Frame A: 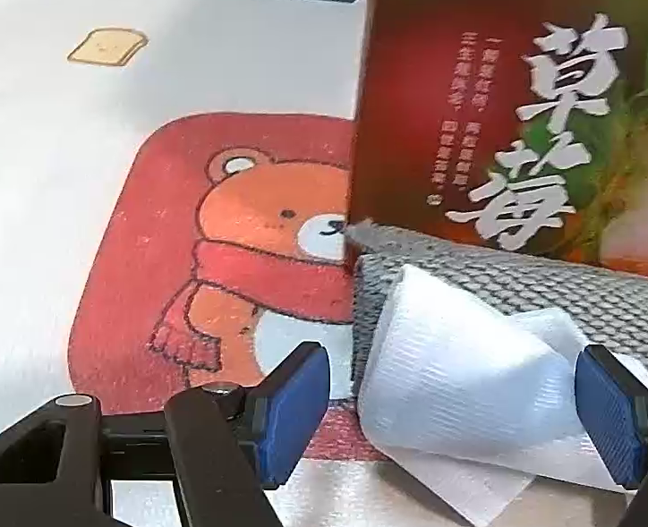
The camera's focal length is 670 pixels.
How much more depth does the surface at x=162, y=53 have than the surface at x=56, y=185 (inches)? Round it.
3 inches
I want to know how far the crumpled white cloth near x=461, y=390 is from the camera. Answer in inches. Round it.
6 inches
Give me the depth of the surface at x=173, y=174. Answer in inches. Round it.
11 inches
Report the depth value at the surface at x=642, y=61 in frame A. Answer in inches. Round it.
7 inches
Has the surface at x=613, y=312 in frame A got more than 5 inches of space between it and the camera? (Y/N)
Y
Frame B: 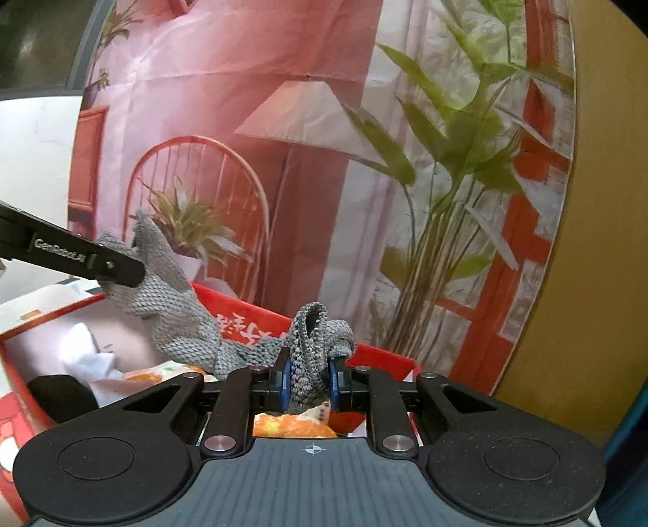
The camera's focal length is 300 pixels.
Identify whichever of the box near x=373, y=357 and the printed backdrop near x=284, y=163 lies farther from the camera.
The printed backdrop
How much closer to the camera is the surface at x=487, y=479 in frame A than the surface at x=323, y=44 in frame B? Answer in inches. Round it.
10 inches
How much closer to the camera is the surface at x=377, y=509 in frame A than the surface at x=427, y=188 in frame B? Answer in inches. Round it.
11 inches
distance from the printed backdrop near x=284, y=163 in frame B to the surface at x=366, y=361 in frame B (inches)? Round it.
15 inches
